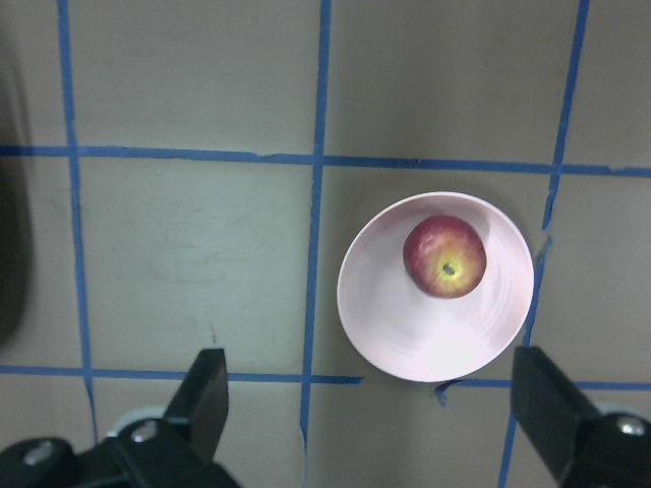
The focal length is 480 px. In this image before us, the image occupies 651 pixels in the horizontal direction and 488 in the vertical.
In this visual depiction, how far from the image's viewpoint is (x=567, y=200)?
1.579 ft

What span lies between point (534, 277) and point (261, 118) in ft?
1.060

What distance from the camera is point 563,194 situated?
1.574ft

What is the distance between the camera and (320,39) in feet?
1.440

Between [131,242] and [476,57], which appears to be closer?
[476,57]

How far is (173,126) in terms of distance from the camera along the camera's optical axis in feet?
1.491

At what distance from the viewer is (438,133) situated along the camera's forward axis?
462 millimetres

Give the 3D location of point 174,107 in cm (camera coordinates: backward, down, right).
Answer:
(-45.0, -12.8, -15.1)

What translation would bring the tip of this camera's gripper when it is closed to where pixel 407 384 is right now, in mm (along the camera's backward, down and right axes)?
(-369, 120, 70)

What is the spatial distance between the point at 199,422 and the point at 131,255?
40.8 cm

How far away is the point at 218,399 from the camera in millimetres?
134

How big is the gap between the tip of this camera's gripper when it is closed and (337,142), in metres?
0.332

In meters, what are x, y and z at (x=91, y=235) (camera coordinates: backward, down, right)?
(-0.478, -0.007, -0.244)

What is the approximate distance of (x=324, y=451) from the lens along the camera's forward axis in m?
0.547

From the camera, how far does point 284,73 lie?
0.445 m

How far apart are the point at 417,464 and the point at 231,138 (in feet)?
1.377

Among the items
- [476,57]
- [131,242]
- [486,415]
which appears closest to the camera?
[476,57]

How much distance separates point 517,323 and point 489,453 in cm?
17.7

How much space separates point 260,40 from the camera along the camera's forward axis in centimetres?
43.8

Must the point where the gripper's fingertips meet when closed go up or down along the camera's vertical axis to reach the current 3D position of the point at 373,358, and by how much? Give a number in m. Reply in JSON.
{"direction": "down", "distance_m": 0.081}

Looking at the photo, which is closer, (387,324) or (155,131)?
(155,131)

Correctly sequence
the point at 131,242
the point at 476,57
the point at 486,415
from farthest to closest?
the point at 486,415 → the point at 131,242 → the point at 476,57

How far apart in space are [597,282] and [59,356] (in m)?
0.580

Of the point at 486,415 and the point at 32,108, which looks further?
the point at 486,415

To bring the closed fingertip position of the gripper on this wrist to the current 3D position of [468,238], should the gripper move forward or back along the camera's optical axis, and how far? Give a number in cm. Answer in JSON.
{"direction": "forward", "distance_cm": 26.2}

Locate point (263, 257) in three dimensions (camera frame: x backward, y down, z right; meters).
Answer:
(-0.488, 0.016, -0.072)

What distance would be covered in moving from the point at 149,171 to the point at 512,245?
36.3 centimetres
